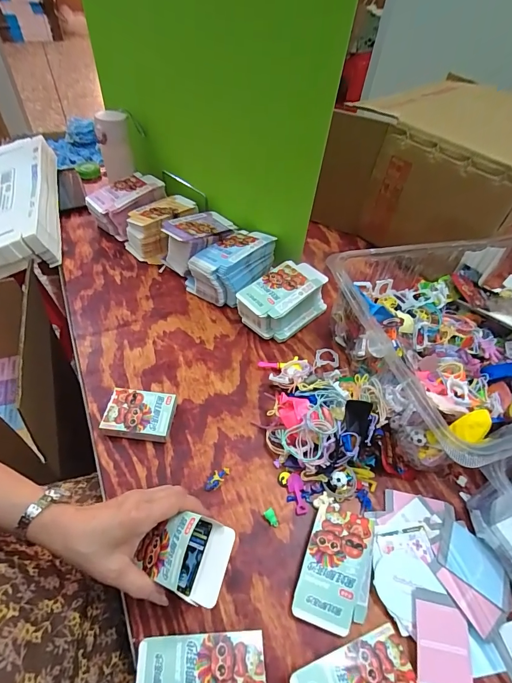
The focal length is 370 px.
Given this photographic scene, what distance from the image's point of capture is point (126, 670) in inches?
15.50

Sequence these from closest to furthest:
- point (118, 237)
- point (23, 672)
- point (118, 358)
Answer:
point (23, 672) < point (118, 358) < point (118, 237)

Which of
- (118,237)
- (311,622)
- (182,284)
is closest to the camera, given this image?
(311,622)

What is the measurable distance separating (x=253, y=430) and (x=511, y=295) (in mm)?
525

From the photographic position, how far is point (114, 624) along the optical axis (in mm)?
413

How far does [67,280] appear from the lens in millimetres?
711

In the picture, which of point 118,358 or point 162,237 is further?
point 162,237

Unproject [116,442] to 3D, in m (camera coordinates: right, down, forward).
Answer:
(-0.194, 0.141, 0.511)

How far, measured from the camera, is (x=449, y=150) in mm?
622

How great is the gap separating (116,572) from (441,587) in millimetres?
356

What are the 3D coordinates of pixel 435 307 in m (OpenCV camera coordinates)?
(0.307, -0.057, 0.624)

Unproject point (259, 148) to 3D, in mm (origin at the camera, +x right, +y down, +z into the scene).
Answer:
(6, -355, 674)

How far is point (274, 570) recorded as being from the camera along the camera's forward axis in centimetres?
42.8

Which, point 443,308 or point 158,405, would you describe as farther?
point 443,308

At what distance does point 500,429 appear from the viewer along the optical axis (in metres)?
0.42

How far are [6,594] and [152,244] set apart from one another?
59.2 centimetres

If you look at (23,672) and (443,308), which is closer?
(23,672)

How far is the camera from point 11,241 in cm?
67.4

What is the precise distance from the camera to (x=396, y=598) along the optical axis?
40.9 centimetres

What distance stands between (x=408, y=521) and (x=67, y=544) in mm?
390

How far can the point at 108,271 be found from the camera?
73.2 centimetres

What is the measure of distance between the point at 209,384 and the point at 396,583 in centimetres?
35.3

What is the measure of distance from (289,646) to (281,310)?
43.8cm
